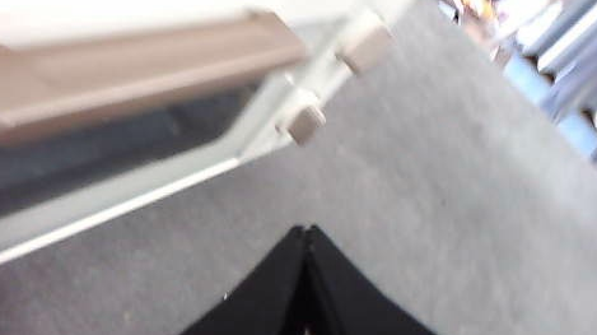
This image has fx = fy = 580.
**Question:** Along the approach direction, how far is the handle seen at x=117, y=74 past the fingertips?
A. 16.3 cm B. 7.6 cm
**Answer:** B

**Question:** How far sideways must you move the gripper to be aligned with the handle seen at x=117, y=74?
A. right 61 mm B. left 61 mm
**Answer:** B

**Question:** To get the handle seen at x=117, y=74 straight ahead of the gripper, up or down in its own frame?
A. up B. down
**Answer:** A

